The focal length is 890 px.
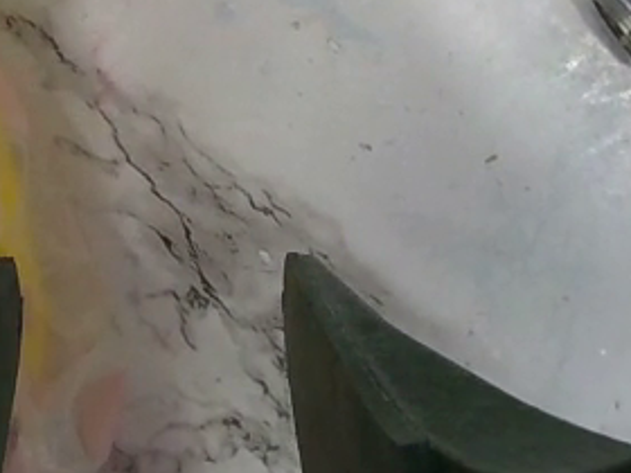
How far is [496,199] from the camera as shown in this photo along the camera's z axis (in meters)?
0.182

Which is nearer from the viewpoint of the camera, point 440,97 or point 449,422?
point 449,422

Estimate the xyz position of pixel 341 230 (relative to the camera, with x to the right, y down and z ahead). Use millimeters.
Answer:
(5, -1, 186)

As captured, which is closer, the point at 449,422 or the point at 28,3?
the point at 449,422

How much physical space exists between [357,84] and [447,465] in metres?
0.121

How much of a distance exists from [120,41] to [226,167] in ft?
0.112

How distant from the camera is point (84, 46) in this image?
0.583ft

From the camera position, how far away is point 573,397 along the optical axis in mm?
194

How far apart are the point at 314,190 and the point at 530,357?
0.056 m

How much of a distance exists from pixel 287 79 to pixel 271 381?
67 millimetres

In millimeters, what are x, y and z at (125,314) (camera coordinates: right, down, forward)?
(-43, 17, 196)

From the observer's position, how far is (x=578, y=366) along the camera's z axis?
0.191 meters

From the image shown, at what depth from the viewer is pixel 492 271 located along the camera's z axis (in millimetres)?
186

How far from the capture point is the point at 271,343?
0.195m

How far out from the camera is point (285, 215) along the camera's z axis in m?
0.186

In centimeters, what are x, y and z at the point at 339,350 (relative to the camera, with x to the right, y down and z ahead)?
(0.2, 1.3, 10.2)

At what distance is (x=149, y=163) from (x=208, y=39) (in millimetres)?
29

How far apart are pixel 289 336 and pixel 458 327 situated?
6.0 cm

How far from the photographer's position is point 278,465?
0.205m

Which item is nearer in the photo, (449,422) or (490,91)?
(449,422)

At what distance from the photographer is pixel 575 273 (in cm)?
18.5
